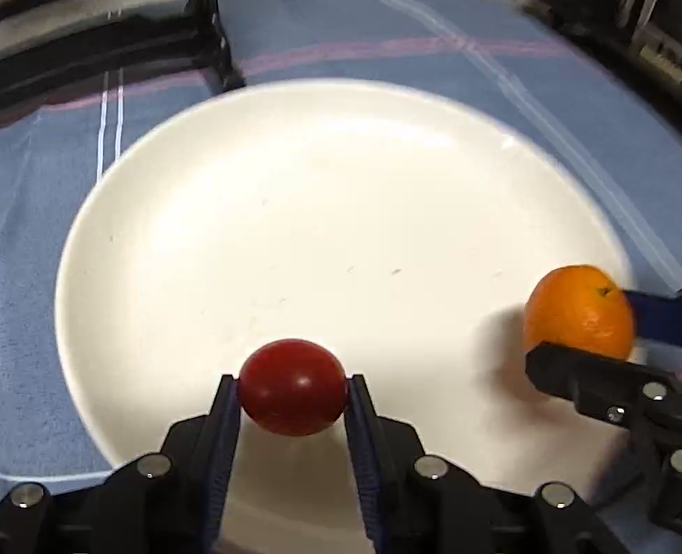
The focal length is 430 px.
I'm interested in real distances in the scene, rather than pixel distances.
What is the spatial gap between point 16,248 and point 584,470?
276 mm

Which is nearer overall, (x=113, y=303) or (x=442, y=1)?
(x=113, y=303)

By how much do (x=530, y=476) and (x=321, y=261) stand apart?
0.130 meters

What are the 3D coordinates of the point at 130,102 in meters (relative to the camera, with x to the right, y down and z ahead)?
(-0.154, -0.132, 0.273)

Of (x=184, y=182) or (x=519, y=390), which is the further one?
(x=184, y=182)

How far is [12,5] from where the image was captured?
0.180m

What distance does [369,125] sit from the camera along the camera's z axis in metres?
0.245

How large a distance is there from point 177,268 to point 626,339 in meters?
0.183

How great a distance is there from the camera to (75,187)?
0.697ft

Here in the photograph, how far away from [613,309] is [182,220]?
18.7 centimetres

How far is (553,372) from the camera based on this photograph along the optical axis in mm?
124

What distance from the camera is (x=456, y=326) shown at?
185mm

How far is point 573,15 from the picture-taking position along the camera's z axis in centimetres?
85.0

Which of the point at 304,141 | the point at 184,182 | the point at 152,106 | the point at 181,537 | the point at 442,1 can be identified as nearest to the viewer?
the point at 181,537

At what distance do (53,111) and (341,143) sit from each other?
226mm

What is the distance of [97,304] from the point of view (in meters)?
0.148

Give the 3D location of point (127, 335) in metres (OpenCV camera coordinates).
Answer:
(-0.083, 0.023, 0.152)

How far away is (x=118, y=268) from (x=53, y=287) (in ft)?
0.133

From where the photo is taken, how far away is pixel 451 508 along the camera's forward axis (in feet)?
0.225

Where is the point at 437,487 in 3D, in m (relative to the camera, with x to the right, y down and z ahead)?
(0.020, 0.040, 0.074)

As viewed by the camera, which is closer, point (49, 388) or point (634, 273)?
point (49, 388)

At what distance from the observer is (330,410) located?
0.113 meters

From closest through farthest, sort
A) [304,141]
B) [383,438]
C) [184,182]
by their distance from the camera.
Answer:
[383,438], [184,182], [304,141]
